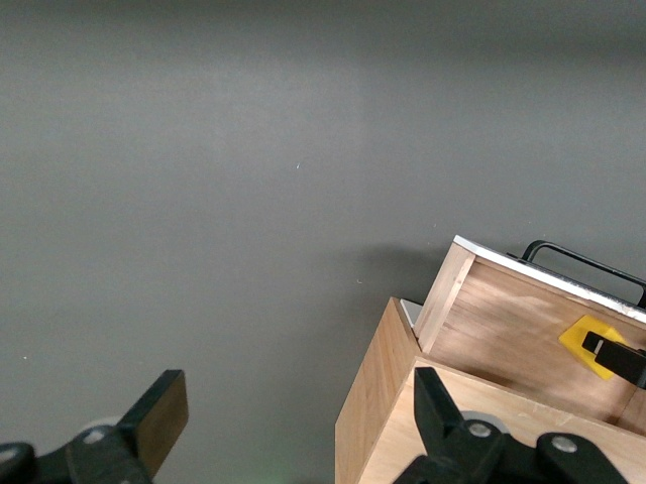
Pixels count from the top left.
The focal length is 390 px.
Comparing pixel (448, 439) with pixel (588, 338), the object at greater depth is pixel (588, 338).
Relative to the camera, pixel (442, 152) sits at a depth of 58 cm.
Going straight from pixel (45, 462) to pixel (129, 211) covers 57 cm.
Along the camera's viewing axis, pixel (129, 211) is 61 cm out.
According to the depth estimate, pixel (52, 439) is 70 cm from the camera.
